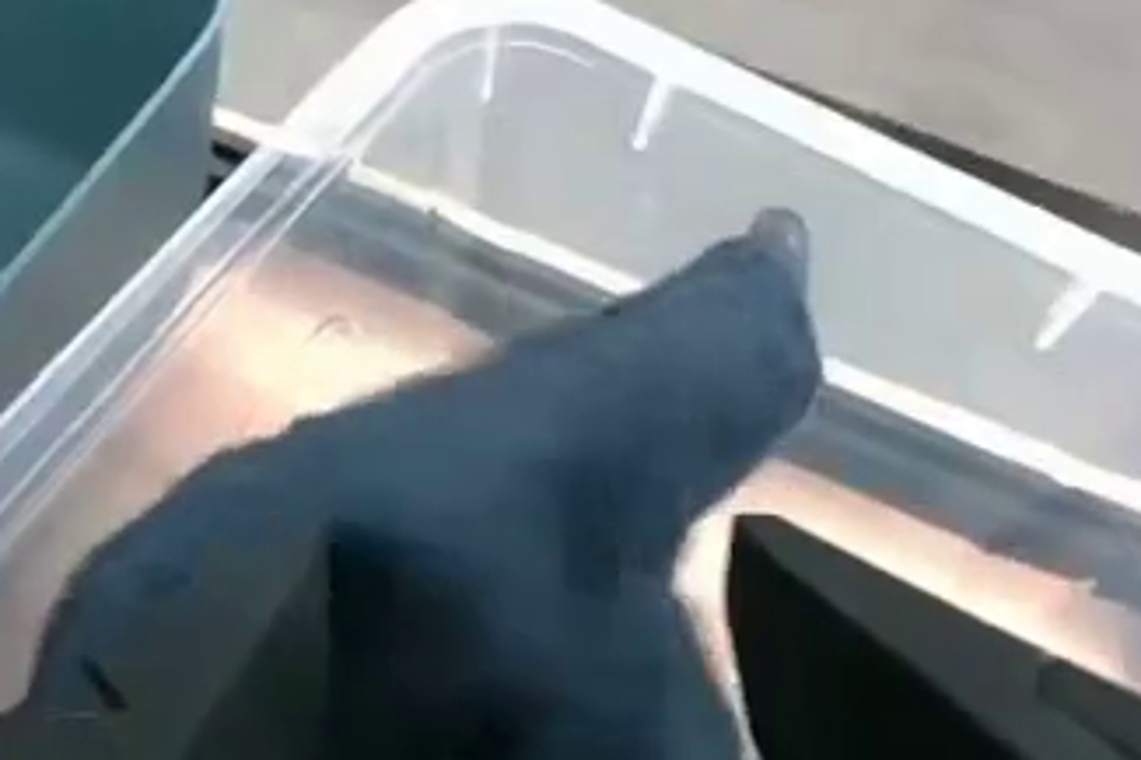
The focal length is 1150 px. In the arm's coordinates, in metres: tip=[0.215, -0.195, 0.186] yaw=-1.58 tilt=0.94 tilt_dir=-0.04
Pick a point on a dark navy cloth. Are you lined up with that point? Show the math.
Dark navy cloth: at (523, 639)
Spot straight below the gripper: (556, 586)
Error right in the image ~ -0.005 m
Error up in the image ~ -0.008 m
Image right, in the arm's axes = (cos(yaw), sin(yaw)) = (cos(-1.58), sin(-1.58)) = (-0.009, -1.000)
Image up, in the arm's axes = (-sin(yaw), cos(yaw)) = (1.000, -0.009)
Move = error right * image right + error up * image up = -0.005 * (-0.009, -1.000) + (-0.008) * (1.000, -0.009) = (-0.008, 0.005) m
New position = tip + move = (0.215, -0.195) + (-0.008, 0.005) = (0.207, -0.190) m
Distance to move = sqrt((-0.008)**2 + 0.005**2) = 0.009 m
Lined up (within 0.02 m)? 0.009 < 0.02, so yes
